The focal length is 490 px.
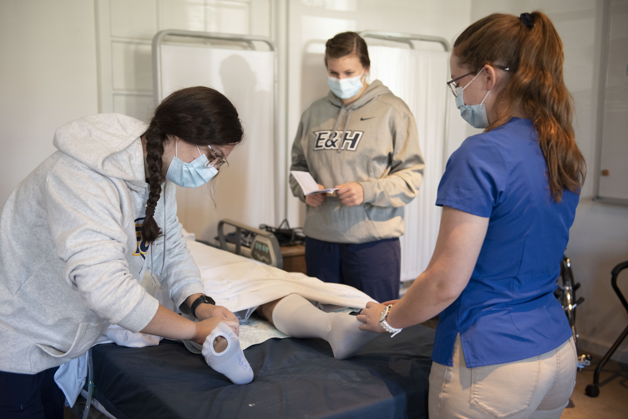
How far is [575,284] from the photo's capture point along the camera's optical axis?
3051 millimetres

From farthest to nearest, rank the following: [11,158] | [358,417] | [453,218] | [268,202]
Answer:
[268,202]
[11,158]
[358,417]
[453,218]

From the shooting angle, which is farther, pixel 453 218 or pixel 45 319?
pixel 45 319

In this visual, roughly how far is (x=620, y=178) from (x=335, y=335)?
7.33 ft

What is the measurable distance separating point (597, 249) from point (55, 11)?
3.43 metres

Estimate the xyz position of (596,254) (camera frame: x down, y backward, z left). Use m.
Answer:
(0.27, -2.95, -1.71)

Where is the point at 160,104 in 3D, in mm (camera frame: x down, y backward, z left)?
(-279, -1295, 406)

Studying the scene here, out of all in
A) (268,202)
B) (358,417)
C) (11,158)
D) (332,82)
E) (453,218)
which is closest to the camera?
(453,218)

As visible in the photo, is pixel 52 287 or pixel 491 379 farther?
pixel 52 287

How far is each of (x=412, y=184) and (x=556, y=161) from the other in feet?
4.01

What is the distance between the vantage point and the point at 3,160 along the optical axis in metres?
2.71

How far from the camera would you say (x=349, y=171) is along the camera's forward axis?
222cm

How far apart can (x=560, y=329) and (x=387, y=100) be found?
146cm

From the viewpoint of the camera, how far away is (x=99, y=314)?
41.4 inches

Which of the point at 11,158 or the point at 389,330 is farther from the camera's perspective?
the point at 11,158

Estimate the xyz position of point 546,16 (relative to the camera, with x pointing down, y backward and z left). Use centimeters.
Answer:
(-39, -100, -48)

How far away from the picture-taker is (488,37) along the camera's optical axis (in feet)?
3.33

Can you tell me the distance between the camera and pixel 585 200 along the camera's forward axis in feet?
9.84

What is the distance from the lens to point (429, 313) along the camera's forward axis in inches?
39.7

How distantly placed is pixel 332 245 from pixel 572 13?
2.15 metres

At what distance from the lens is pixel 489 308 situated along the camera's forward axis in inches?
39.2

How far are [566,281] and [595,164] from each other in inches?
29.7

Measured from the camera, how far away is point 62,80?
2781mm
